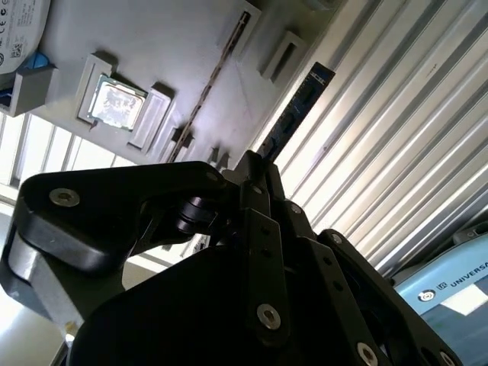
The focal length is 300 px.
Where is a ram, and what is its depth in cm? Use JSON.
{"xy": [296, 107], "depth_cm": 14.0}
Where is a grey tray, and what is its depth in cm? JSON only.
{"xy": [153, 39], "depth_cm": 21.9}
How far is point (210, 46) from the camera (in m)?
0.222
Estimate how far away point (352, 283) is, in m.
0.100
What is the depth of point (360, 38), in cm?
22.4
